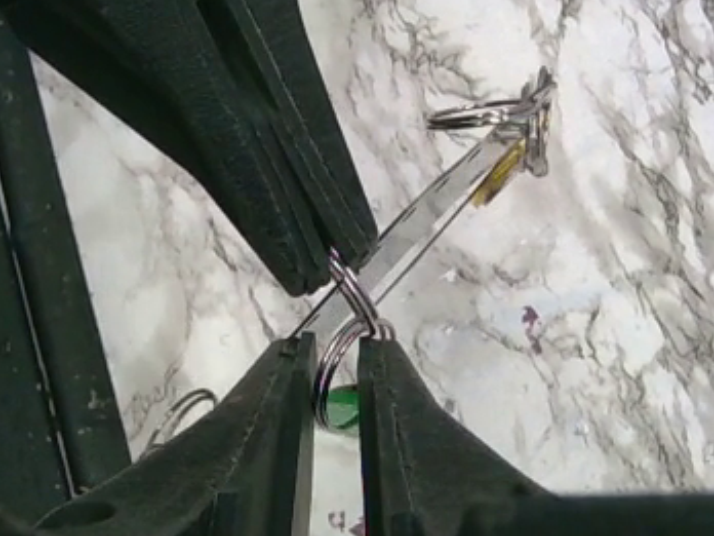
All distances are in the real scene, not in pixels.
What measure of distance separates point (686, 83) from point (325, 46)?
20.7cm

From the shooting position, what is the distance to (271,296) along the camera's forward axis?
1.326ft

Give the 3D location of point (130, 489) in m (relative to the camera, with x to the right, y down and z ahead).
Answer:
(-0.022, 0.022, 0.080)

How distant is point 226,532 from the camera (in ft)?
0.230

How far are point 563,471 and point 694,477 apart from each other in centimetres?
6.9

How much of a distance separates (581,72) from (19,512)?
1.203ft

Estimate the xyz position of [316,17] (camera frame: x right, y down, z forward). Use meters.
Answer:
(-0.022, -0.138, 0.440)

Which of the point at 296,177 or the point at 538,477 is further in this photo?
the point at 538,477

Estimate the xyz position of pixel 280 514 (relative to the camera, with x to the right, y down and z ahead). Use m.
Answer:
(-0.010, 0.031, 0.102)

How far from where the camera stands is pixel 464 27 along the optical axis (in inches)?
17.64

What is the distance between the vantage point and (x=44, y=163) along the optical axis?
0.411 metres

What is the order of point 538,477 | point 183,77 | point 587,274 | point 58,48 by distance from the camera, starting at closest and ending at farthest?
1. point 183,77
2. point 58,48
3. point 538,477
4. point 587,274

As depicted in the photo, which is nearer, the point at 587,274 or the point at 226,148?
the point at 226,148

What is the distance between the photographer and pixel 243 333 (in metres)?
0.399

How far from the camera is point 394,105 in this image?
0.433 metres

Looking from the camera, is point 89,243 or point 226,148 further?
point 89,243

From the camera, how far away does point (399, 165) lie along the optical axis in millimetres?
426

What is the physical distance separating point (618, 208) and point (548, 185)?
0.132 feet

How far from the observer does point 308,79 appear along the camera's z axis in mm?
118

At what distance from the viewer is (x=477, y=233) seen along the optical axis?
1.385 ft

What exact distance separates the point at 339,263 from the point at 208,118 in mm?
33

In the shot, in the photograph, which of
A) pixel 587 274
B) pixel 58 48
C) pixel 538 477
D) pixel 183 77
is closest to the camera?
pixel 183 77

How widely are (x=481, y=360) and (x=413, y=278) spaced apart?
5.4 cm
